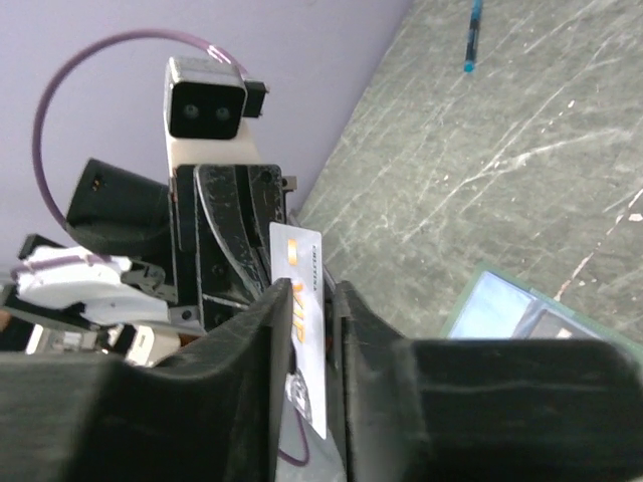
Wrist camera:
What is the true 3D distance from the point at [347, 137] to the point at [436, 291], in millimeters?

It's about 380 millimeters.

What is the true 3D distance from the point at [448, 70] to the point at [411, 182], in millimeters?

It's about 158 millimeters.

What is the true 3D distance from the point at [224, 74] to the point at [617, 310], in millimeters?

It's about 305 millimeters.

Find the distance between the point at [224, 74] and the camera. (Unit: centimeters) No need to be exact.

Its depth is about 22 centimeters.

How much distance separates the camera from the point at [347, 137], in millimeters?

Depth: 706 millimeters.

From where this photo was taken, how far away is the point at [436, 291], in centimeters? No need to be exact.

42 centimeters from the camera.

